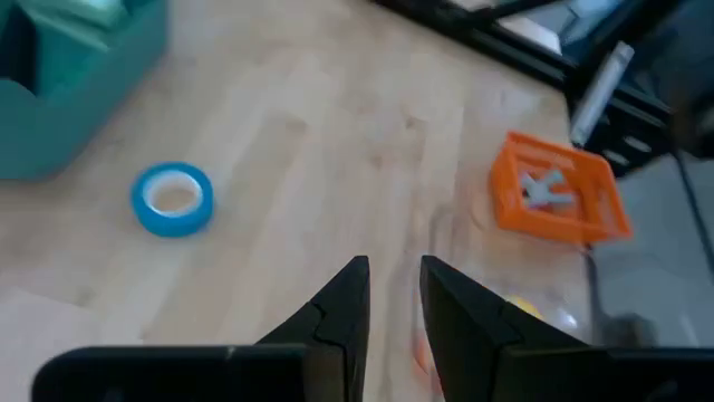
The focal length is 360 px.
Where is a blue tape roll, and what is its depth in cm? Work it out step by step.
Pixel: (176, 222)
Endpoints: (171, 162), (171, 237)
Apparent size = 237 - 162 = 75 px
Actual size ≈ 6.5 cm
Depth = focal length × actual size / apparent size = 360 × 6.5 / 75 = 31.2 cm
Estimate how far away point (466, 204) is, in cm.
42.8
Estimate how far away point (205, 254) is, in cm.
30.9
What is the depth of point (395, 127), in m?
0.45
